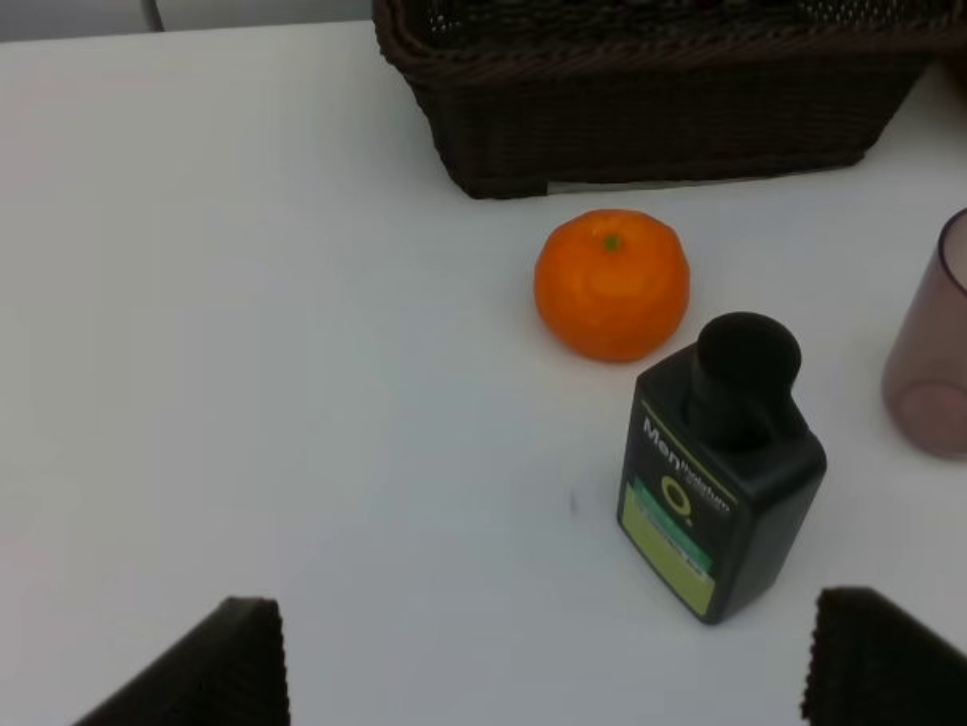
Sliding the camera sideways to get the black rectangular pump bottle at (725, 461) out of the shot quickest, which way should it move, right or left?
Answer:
left
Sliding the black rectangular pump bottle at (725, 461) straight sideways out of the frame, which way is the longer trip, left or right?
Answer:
left
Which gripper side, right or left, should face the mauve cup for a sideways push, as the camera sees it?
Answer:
right
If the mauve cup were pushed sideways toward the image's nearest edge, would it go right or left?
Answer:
right
